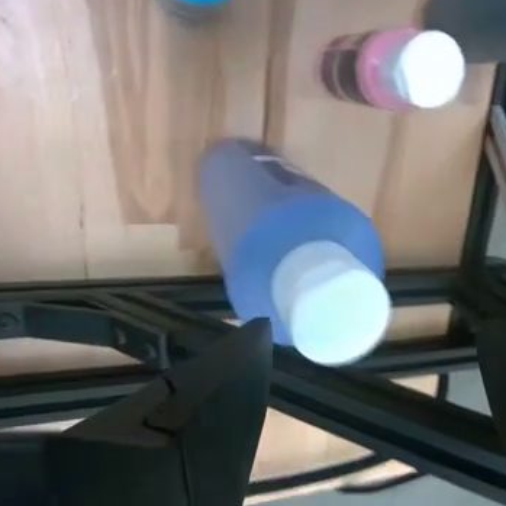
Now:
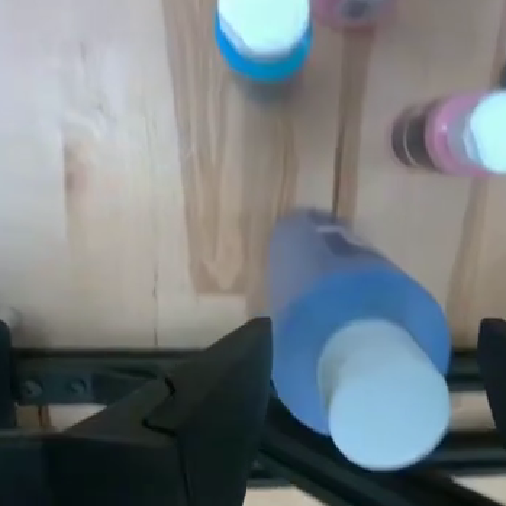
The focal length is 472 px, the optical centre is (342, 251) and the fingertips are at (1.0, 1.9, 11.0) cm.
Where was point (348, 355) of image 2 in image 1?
[300, 275]
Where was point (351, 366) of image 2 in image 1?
[303, 284]
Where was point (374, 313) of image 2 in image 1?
[319, 236]
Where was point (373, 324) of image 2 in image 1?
[318, 245]
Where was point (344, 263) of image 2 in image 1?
[287, 192]
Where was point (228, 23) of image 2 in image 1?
out of view
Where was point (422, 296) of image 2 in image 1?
[361, 220]
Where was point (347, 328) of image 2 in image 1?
[295, 250]
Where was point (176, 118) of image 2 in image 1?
[93, 35]
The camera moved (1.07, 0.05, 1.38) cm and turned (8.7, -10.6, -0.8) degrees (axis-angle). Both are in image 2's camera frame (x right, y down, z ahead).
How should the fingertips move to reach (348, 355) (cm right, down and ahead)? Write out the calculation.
Match in image 1: (300, 275)
Lens distortion: small
With the camera's turn undone = (300, 275) rotated by (-8.7, 10.6, 0.8) degrees = (387, 348)
Disparity in x = 387 − 348 = 39 px
Pixels from centre = 387 − 342 = 45 px
Depth = (focal length × move right − pixels from centre × move ahead) / disparity = (472 × 1.07 − 45 × 1.38) / 39 = (505.04 − 62.1) / 39 = 442.94 / 39 = 11.4 cm
Right of the camera = (x − centre x) × depth / focal length = (348 − 342) × 11.4 / 472 = 0.1 cm
Down from the camera = (y − centre y) × depth / focal length = (355 − 251) × 11.4 / 472 = 2.5 cm
Offset = (right, down, depth) − fingertips = (0.1, 2.5, 11.4) − (1.0, 1.9, 11.0) = (-0.9, 0.6, 0.4) cm
Would the fingertips close on that exact spot? yes
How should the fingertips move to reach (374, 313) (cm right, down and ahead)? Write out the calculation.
Match in image 1: (319, 236)
Lens distortion: small
With the camera's turn undone = (319, 236) rotated by (-8.7, 10.6, 0.8) degrees = (407, 309)
Disparity in x = 407 − 374 = 33 px
Pixels from centre = 407 − 342 = 65 px
Depth = (focal length × move right − pixels from centre × move ahead) / disparity = (472 × 1.07 − 65 × 1.38) / 33 = (505.04 − 89.7) / 33 = 415.34 / 33 = 12.6 cm
Right of the camera = (x − centre x) × depth / focal length = (374 − 342) × 12.6 / 472 = 0.9 cm
Down from the camera = (y − centre y) × depth / focal length = (313 − 251) × 12.6 / 472 = 1.7 cm
Offset = (right, down, depth) − fingertips = (0.9, 1.7, 12.6) − (1.0, 1.9, 11.0) = (-0.1, -0.2, 1.6) cm
Would the fingertips close on that exact spot? no
